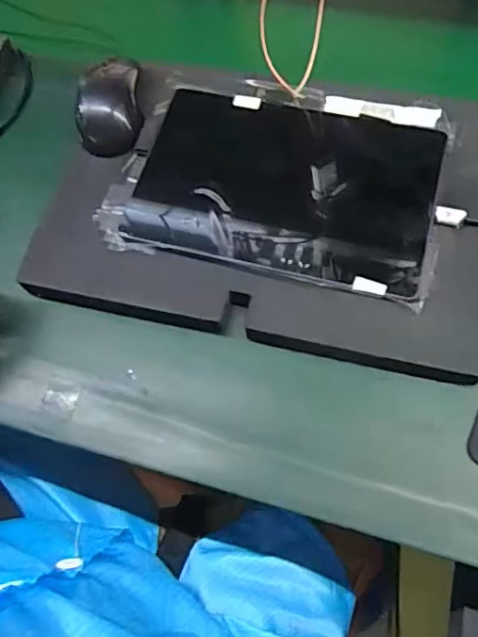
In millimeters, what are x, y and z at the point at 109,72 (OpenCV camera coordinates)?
(-120, -229, 515)

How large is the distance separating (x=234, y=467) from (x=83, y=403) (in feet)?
0.434

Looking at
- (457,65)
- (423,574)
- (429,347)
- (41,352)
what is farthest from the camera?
(423,574)

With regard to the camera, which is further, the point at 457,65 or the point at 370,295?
the point at 457,65

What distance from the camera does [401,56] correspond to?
1.993 feet

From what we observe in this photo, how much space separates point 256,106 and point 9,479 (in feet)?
1.473

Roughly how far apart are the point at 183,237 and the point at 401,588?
2.076 ft

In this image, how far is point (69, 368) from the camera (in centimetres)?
46.7

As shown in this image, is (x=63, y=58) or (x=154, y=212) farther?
(x=63, y=58)

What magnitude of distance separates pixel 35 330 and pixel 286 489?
248 millimetres

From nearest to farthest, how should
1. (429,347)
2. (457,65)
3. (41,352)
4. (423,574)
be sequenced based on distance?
(429,347) → (41,352) → (457,65) → (423,574)

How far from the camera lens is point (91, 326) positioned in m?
0.481

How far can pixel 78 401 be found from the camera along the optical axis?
457 mm

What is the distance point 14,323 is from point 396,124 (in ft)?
1.240

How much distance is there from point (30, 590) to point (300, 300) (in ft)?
0.890

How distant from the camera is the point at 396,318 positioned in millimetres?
432

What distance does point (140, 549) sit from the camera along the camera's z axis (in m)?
0.508

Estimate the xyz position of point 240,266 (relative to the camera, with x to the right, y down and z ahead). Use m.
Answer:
(0.001, -0.043, 0.456)

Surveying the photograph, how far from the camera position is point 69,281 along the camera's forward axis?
0.470 metres

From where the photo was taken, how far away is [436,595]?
798 millimetres

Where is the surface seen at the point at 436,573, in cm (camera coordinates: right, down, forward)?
(27.7, 35.8, 80.3)

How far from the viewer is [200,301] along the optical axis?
0.454 metres
